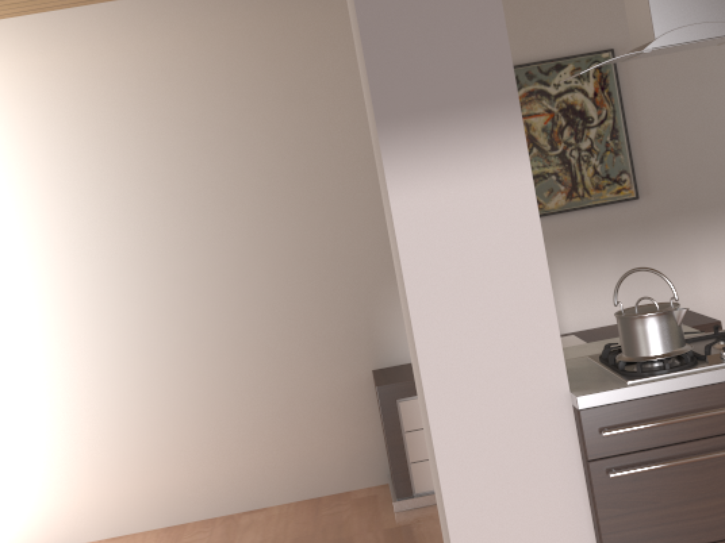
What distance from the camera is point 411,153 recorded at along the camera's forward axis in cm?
326

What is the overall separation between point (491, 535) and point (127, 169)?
344 centimetres

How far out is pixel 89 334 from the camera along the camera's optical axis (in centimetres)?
621

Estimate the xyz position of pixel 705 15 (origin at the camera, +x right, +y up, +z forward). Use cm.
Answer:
(97, 73, 334)

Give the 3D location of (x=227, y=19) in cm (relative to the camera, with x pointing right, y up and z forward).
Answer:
(-69, 129, 612)

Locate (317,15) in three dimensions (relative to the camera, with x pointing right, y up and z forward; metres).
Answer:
(-0.23, 1.32, 6.13)

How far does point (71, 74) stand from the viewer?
6108 mm

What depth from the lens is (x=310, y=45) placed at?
6.14 m

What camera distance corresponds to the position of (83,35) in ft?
20.0

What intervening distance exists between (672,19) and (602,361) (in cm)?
104

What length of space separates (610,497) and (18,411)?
12.5 feet

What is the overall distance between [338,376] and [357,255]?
63cm

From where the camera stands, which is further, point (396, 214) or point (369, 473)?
point (369, 473)

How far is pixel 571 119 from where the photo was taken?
20.3 ft

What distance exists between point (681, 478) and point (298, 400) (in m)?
3.23

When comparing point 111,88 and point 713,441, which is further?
point 111,88

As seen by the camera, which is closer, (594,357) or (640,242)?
(594,357)

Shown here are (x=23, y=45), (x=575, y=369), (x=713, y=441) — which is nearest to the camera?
(x=713, y=441)

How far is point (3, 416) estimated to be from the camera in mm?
6225

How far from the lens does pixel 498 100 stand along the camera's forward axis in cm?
326

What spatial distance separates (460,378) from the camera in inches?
130

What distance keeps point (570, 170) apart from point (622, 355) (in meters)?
2.92

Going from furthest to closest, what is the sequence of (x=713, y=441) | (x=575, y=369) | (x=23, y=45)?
(x=23, y=45) → (x=575, y=369) → (x=713, y=441)
